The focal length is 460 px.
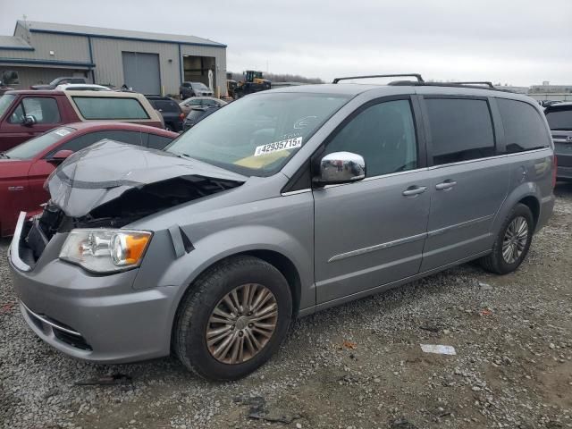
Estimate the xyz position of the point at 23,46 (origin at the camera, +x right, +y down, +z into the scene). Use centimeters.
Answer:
(-1961, -1259, 3450)

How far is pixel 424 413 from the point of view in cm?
262

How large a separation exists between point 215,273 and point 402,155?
5.79ft

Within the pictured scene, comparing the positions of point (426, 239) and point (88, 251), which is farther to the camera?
point (426, 239)

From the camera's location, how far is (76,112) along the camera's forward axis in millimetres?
7488

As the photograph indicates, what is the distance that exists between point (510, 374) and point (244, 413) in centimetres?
176

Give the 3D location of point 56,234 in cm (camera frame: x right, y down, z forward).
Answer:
(-128, 11, 257)

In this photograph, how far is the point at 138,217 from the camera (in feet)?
8.23

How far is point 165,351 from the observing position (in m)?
2.55

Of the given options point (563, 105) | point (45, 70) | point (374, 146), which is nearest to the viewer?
point (374, 146)

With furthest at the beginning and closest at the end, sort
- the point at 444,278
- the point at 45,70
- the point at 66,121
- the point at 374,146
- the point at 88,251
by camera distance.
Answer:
the point at 45,70 > the point at 66,121 > the point at 444,278 > the point at 374,146 > the point at 88,251

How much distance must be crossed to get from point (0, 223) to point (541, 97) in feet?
105

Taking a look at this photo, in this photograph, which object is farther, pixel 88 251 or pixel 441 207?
pixel 441 207

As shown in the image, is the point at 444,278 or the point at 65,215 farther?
the point at 444,278

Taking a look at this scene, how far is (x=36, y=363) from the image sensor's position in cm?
293

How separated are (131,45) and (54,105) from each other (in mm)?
33845

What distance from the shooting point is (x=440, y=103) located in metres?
3.81

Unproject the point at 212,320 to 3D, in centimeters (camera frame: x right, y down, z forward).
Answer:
(-42, 60, 262)

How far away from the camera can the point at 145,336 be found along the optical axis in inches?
96.7

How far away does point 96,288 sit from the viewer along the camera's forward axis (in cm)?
233

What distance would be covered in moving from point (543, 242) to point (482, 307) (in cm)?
252

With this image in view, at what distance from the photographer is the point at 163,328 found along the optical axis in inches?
97.7

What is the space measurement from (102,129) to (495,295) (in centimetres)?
468
